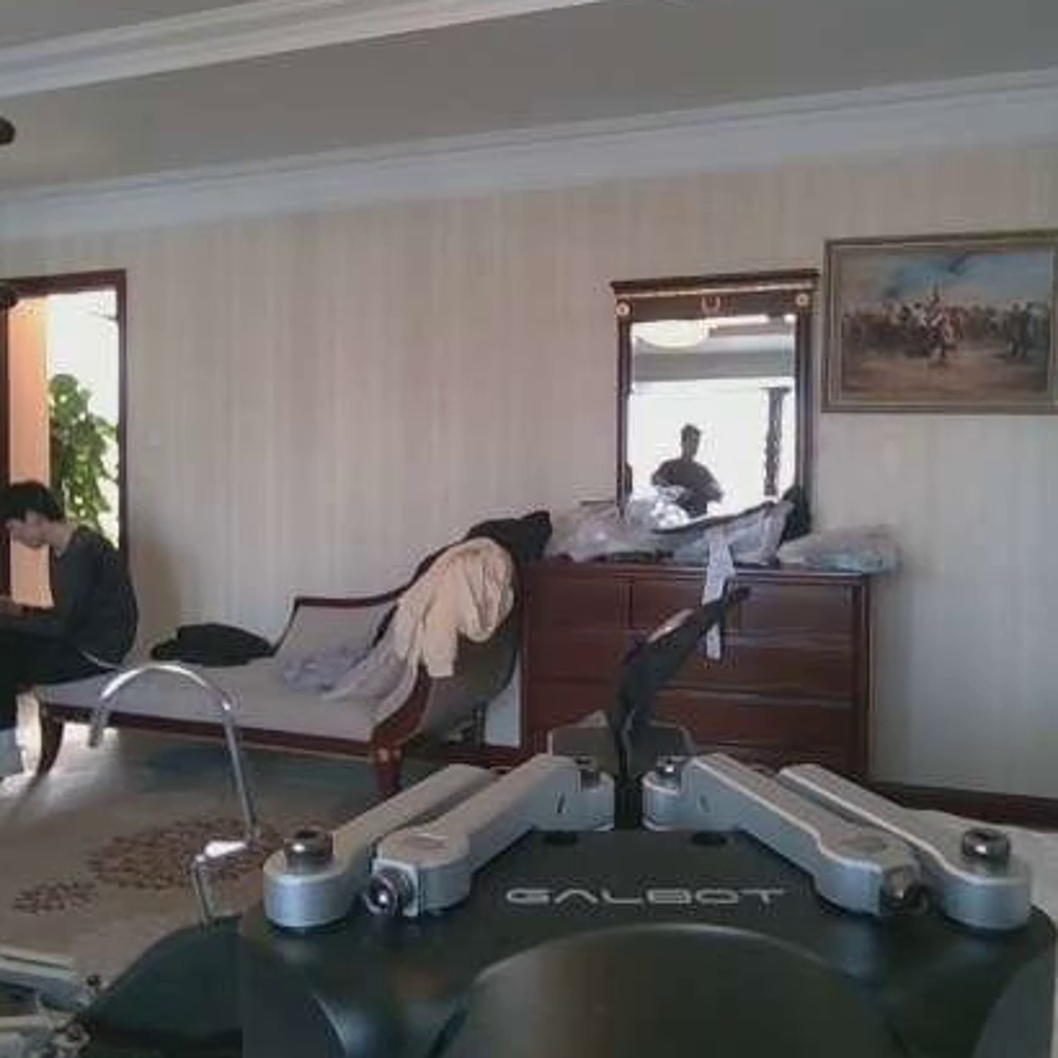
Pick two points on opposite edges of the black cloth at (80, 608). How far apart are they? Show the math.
Real size ≈ 40.4 cm
Edge pixels: (49, 581), (128, 651)
Size in pixels = √((128 − 49)² + (651 − 581)²) = 106 px
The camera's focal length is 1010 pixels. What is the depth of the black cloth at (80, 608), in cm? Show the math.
Distance = focal length × real size ÷ size in pixels = 1010 × 40.4 ÷ 106 = 384.9 cm
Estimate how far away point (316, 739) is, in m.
3.50
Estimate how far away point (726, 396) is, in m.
3.70
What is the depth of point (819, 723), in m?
3.19
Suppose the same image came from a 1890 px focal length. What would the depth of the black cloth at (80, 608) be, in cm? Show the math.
Distance = focal length × real size ÷ size in pixels = 1890 × 40.4 ÷ 106 = 720.3 cm
